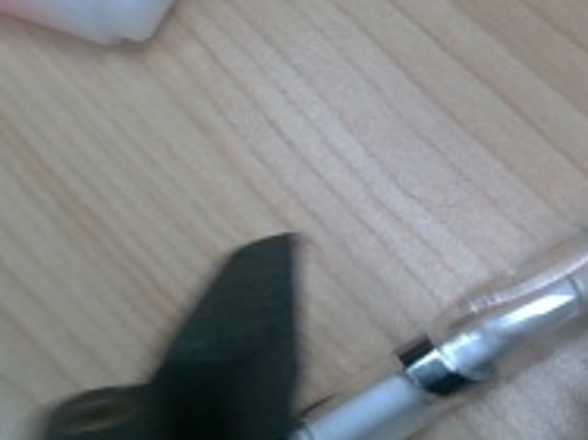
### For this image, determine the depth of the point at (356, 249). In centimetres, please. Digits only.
11.6

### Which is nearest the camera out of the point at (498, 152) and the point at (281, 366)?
point at (281, 366)

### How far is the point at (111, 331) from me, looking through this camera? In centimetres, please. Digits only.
11.7

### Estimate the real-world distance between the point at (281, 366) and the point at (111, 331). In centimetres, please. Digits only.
4.9

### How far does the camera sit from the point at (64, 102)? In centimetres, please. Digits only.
13.8

